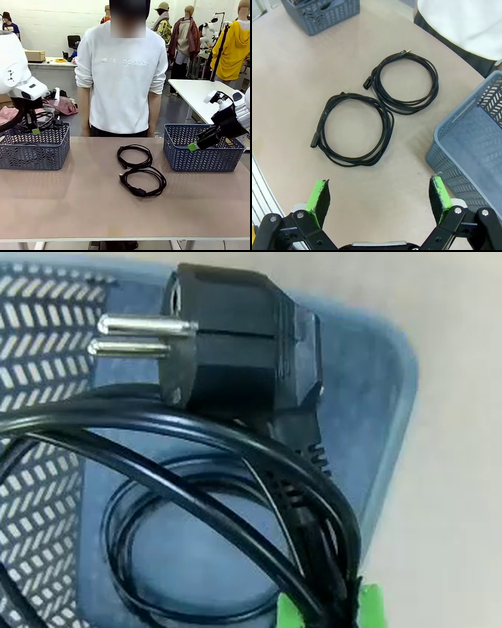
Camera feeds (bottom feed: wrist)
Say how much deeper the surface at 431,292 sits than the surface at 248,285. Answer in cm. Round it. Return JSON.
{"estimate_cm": 17}

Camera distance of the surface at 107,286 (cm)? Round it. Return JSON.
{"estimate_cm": 35}

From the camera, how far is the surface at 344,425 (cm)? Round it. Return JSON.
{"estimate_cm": 33}

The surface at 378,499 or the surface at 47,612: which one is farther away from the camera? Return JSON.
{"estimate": "surface at 47,612"}

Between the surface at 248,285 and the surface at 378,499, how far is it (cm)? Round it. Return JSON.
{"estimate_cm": 12}

